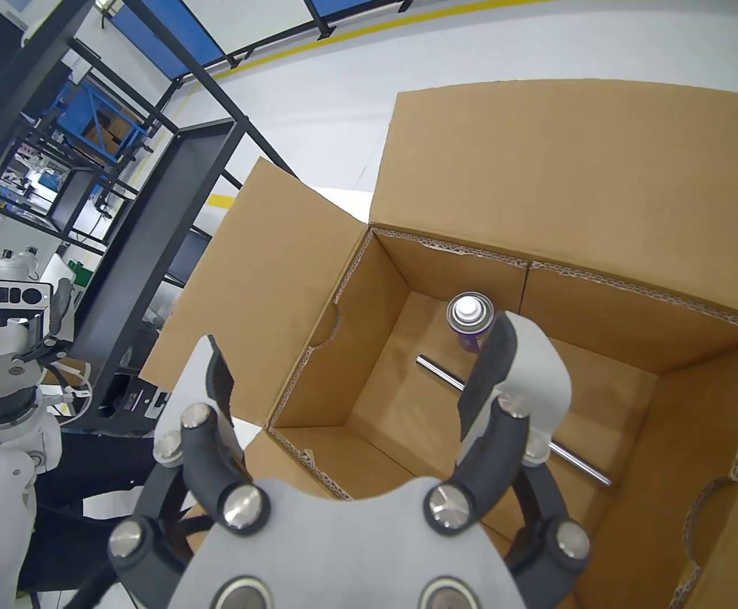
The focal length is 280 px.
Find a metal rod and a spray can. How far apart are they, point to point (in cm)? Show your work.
Metal rod: at (429, 364), depth ≈ 35.8 cm
Spray can: at (470, 311), depth ≈ 26.0 cm
Gap across the image ≈ 7.3 cm
Depth gap = 35.8 - 26.0 = 9.8 cm
Distance = sqrt(gap across the image^2 + depth gap^2) = sqrt(7.3^2 + 9.8^2) = 12.2 cm
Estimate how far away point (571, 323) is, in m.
0.26
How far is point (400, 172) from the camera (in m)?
0.26
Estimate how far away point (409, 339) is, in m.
0.39
